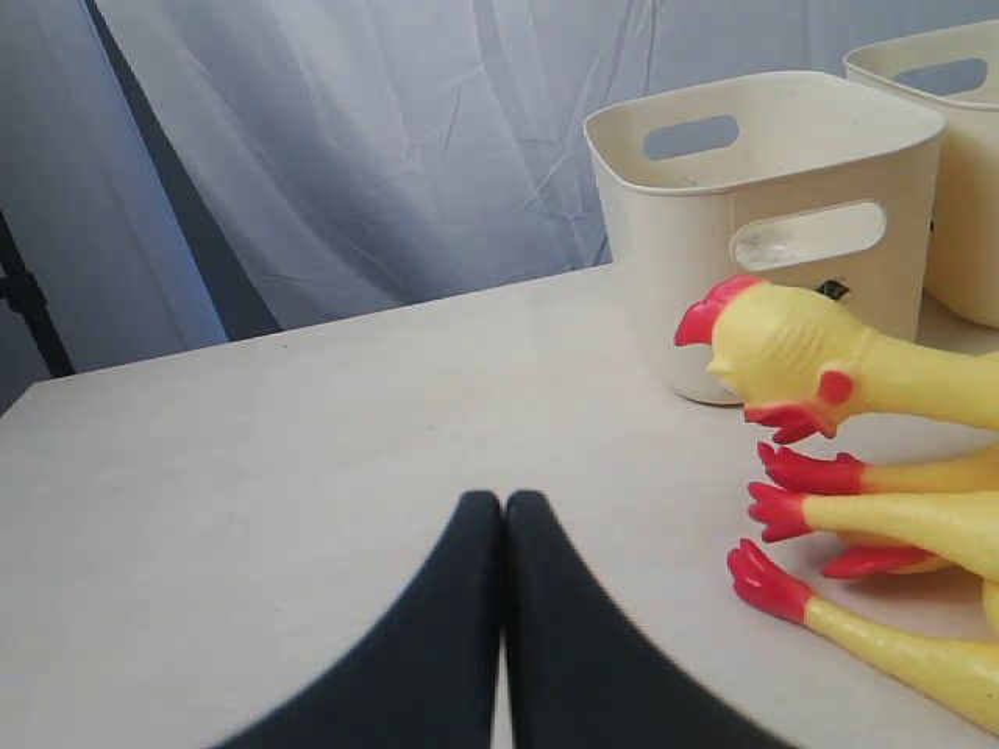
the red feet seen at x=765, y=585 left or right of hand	right
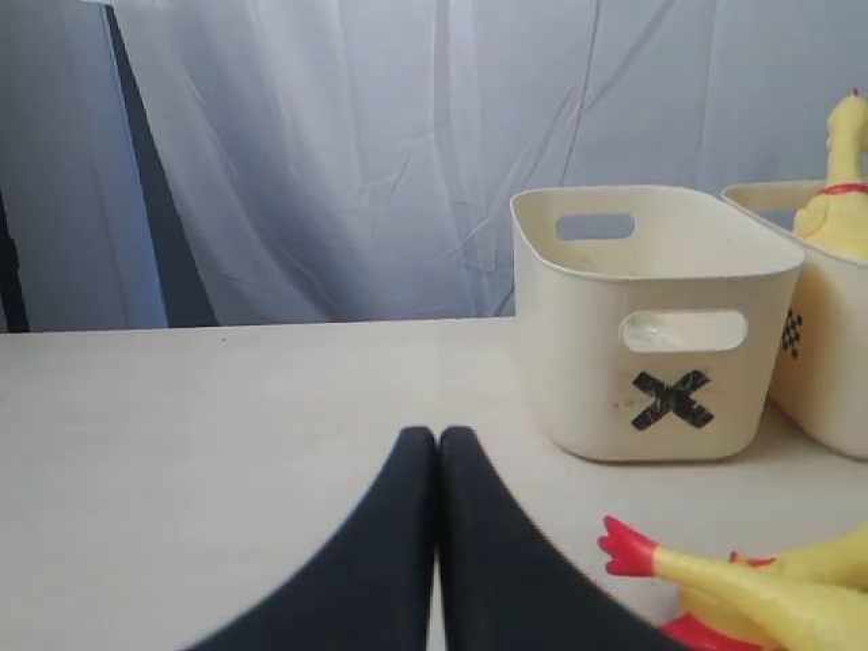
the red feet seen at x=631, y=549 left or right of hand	right
